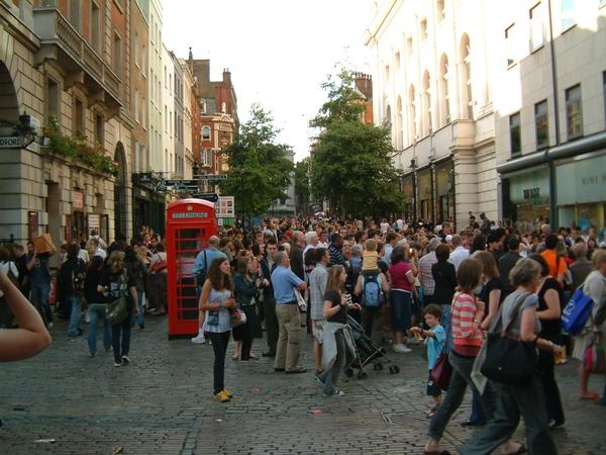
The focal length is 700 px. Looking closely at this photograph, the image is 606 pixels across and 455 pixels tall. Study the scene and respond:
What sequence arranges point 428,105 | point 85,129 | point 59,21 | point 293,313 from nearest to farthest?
point 293,313, point 59,21, point 85,129, point 428,105

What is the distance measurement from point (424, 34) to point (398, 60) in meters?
6.19

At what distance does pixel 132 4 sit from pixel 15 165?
19.8 metres

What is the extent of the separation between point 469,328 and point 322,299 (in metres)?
3.72

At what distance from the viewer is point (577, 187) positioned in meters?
22.7

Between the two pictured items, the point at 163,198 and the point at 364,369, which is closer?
the point at 364,369

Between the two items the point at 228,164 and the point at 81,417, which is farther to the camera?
the point at 228,164

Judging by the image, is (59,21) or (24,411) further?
(59,21)

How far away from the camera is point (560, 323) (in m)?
7.14

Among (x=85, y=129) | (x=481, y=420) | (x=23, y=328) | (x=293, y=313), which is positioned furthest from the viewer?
(x=85, y=129)

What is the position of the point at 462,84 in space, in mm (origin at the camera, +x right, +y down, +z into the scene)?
(7859, -7060, 34750)

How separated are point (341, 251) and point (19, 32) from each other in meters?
11.0

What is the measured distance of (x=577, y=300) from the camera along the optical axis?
309 inches

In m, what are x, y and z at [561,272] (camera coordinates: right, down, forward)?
(3.83, 0.67, 10.45)

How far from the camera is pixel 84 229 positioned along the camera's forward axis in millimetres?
25797

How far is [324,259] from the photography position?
393 inches

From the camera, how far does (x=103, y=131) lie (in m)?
29.0

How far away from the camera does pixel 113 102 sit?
1133 inches

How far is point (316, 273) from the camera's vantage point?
996 centimetres

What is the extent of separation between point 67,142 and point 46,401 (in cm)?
1434

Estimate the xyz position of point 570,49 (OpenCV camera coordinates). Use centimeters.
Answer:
(871, -581, 2292)

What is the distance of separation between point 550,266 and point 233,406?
520cm

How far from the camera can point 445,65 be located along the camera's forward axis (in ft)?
123
